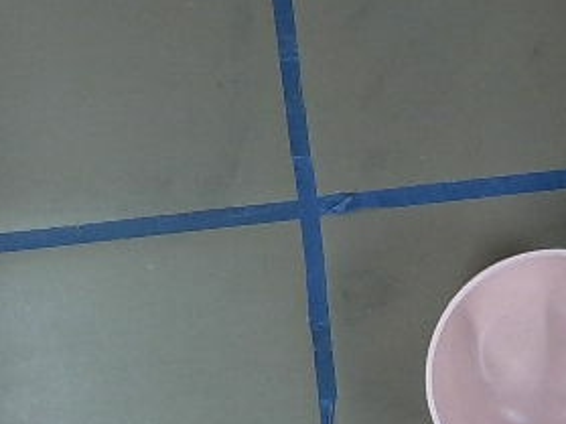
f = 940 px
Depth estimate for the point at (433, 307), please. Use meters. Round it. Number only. 0.49
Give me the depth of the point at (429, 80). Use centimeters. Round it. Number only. 47
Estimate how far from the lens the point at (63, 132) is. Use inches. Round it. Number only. 19
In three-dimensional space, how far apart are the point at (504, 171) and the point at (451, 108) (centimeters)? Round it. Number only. 4
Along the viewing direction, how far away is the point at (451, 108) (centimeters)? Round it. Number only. 48
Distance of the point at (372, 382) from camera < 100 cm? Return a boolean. true
